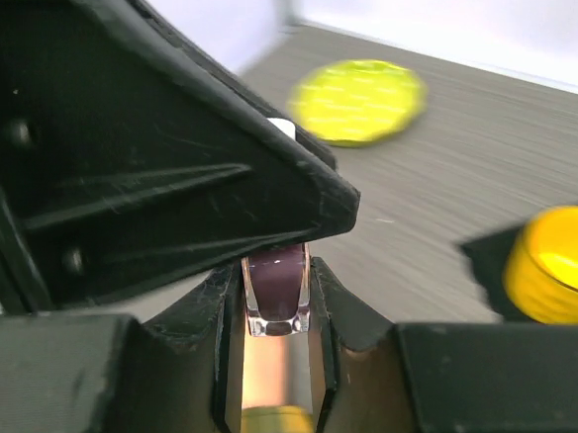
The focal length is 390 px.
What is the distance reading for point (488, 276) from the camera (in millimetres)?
405

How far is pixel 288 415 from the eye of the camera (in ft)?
1.13

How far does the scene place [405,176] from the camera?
0.52m

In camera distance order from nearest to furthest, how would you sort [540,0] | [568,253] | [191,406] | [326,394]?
[191,406] → [326,394] → [568,253] → [540,0]

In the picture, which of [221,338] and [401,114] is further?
[401,114]

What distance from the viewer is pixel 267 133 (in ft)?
0.30

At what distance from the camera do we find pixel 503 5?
559mm

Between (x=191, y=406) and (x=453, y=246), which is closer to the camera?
(x=191, y=406)

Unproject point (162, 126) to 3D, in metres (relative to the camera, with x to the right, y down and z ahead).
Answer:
(-0.027, -0.019, 0.082)

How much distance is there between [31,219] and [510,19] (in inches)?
26.74

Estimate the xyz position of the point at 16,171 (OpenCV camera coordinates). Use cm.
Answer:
(-5.2, -0.9, 7.3)

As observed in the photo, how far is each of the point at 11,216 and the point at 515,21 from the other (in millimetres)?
683

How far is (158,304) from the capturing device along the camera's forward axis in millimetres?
477

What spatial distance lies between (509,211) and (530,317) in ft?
0.44

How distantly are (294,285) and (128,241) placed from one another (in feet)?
0.15

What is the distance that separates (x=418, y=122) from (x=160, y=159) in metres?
0.55

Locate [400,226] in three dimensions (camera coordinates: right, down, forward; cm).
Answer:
(13.5, 1.3, 47.2)

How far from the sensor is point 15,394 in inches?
1.16

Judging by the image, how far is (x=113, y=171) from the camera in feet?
0.28

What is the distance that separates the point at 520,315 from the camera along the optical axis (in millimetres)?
376

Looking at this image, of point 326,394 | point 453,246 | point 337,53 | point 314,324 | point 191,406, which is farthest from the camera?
point 337,53

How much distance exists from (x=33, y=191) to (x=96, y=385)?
0.195ft
